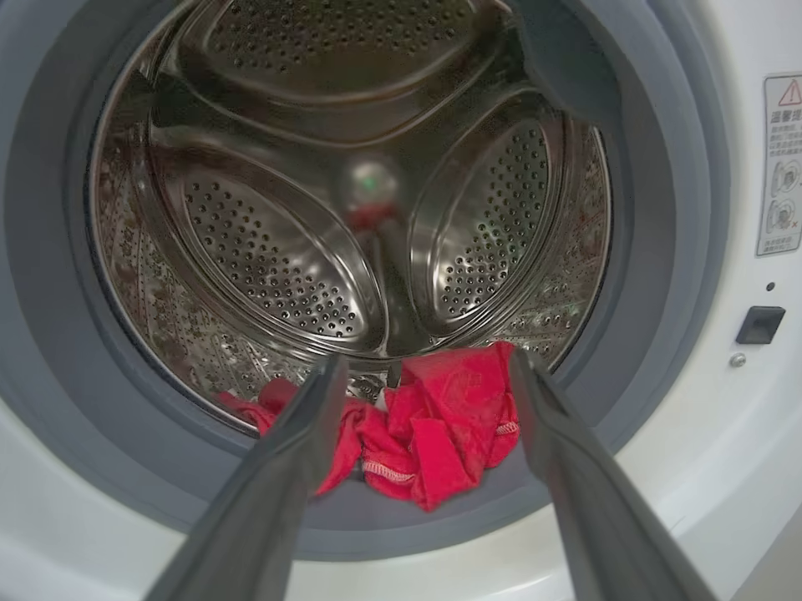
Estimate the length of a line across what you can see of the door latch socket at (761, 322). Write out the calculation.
Physical size ≈ 2.1 cm
Edges: (752, 344), (768, 307)
Size in pixels = √((768 − 752)² + (344 − 307)²) = 40 px
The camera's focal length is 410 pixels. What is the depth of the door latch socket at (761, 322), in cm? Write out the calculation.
Depth = focal length × physical size ÷ size in pixels = 410 × 2.1 ÷ 40 = 21.5 cm
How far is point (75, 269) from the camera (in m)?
0.185
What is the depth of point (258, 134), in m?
0.442
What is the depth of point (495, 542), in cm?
26.0
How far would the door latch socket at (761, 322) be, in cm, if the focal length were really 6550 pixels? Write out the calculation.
Depth = focal length × physical size ÷ size in pixels = 6550 × 2.1 ÷ 40 = 343.9 cm
